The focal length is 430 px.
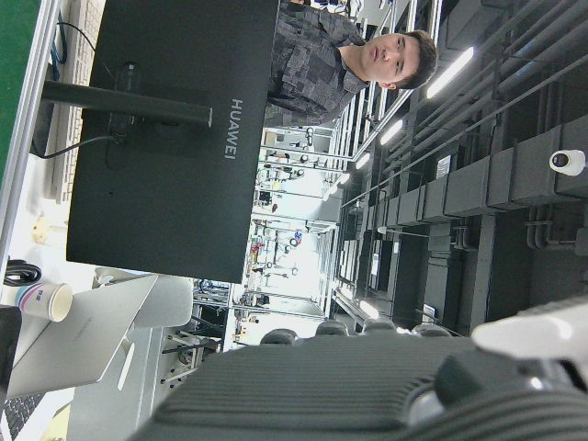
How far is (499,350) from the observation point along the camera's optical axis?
0.085 metres

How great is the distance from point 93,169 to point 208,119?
0.230 meters

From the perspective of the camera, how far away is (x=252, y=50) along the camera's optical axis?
2.396 ft

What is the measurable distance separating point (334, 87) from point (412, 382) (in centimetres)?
139.0

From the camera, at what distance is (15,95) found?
1.566 ft

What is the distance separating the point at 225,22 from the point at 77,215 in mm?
416

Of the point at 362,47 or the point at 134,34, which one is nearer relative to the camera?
the point at 134,34

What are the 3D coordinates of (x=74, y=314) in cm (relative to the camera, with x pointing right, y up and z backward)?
(-45.3, -18.7, -87.5)

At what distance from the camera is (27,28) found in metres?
0.452

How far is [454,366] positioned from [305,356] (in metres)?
0.036

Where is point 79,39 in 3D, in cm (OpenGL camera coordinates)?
(-41.4, 35.3, -81.5)

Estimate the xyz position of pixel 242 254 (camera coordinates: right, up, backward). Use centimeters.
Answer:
(-9.0, -5.1, -72.2)

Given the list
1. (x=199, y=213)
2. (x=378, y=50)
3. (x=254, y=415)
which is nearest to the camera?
(x=254, y=415)

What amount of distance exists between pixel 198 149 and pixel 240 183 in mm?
91

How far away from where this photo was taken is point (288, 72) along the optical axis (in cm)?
135.0

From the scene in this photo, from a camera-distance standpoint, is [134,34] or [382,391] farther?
[134,34]

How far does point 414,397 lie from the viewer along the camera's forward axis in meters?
0.086

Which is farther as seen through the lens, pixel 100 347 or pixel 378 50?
pixel 378 50

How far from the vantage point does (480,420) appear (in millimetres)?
66

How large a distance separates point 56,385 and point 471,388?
2.780 feet

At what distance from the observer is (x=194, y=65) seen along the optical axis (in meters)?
0.733

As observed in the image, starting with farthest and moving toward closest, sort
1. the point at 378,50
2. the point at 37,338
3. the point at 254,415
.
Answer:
the point at 378,50 > the point at 37,338 > the point at 254,415

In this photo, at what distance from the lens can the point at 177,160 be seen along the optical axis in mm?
731
